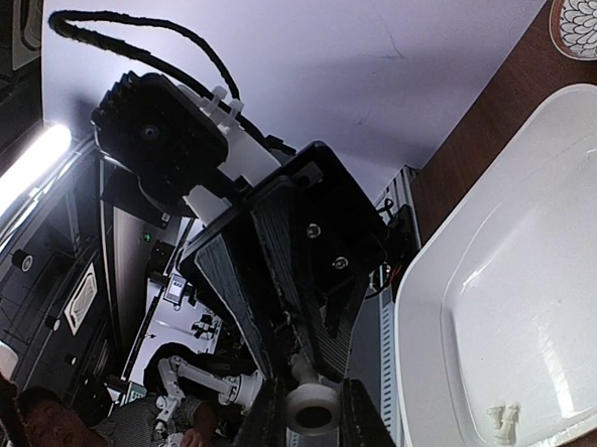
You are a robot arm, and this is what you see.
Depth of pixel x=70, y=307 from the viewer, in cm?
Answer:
Its depth is about 311 cm.
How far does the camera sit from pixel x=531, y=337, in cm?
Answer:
Roughly 28 cm from the viewpoint.
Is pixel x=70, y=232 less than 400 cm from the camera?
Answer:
yes
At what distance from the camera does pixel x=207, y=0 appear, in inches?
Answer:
The camera is 20 in from pixel x=207, y=0.
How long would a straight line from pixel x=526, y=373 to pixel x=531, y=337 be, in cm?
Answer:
That's roughly 4 cm.
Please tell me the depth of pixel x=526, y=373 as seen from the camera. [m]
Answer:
The depth is 0.27 m.
